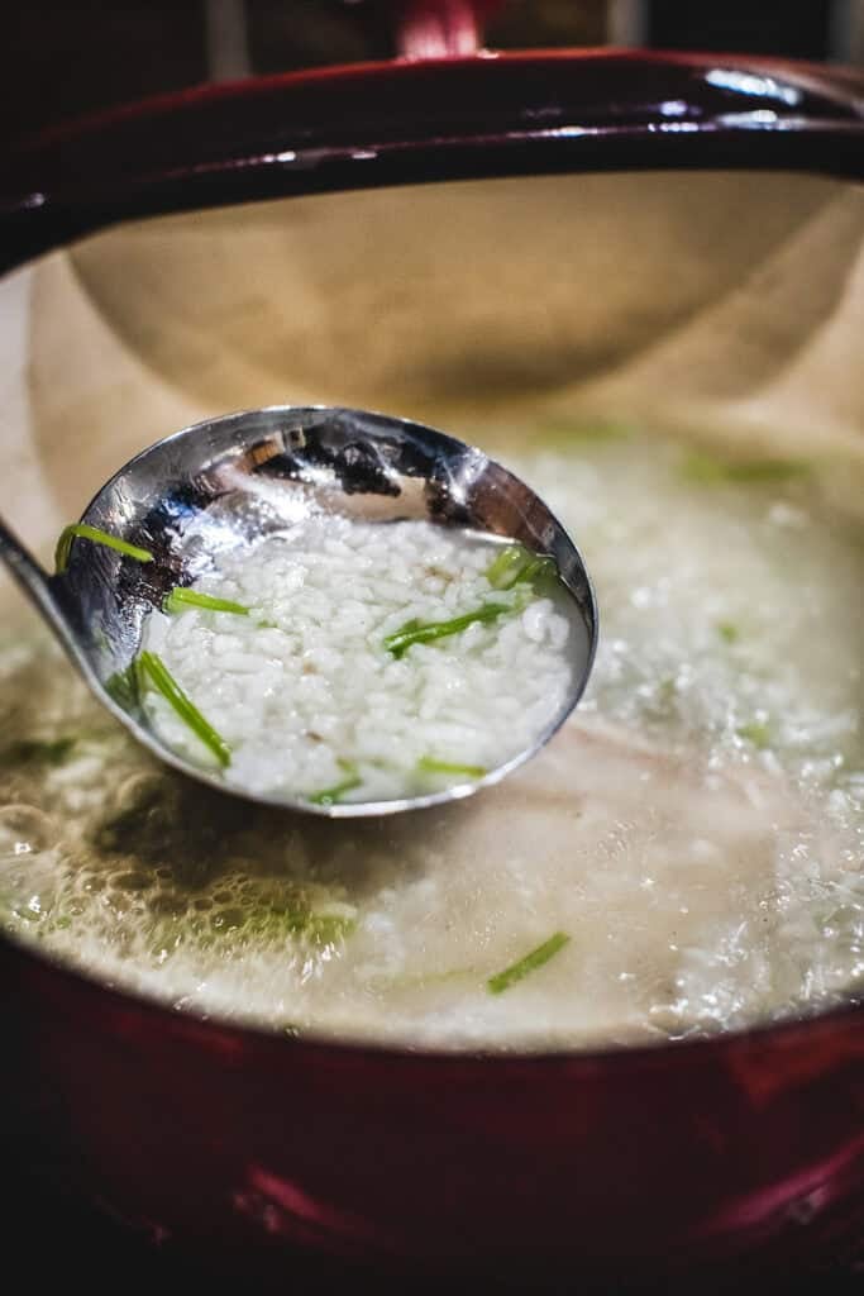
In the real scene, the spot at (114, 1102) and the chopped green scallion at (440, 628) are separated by eleven centimetres, point to point.
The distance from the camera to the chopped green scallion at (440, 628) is thirty-four centimetres.
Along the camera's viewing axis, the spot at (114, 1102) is twenty-seven centimetres out.
